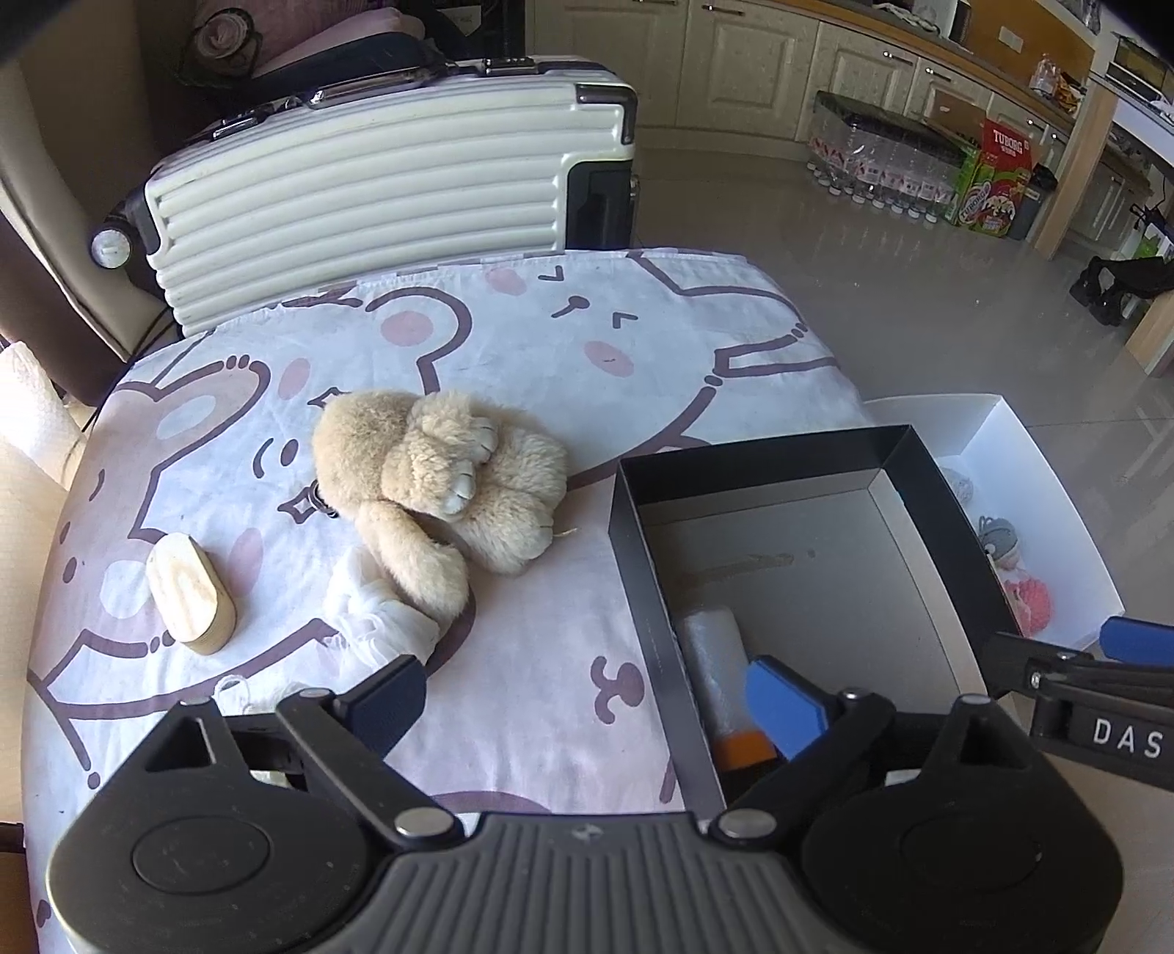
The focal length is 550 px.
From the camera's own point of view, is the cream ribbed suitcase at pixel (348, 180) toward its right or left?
Left.
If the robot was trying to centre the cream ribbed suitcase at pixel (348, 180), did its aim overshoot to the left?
No.
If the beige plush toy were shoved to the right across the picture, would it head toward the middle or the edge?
The middle.
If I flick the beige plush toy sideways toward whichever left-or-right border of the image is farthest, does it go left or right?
Right.
